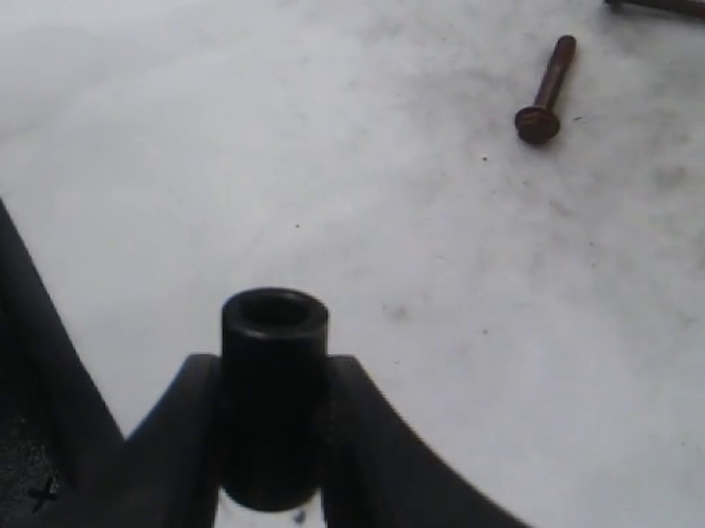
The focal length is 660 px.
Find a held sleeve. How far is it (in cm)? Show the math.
Position in the image: (274, 392)
Edges: (274, 288), (274, 511)
Size in pixels = 511 - 288 = 223 px
True size ≈ 3.7 cm
Depth = focal length × true size / size in pixels = 660 × 3.7 / 223 = 11.0 cm
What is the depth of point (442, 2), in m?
0.388
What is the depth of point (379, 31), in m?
0.383
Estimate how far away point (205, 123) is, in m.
0.363
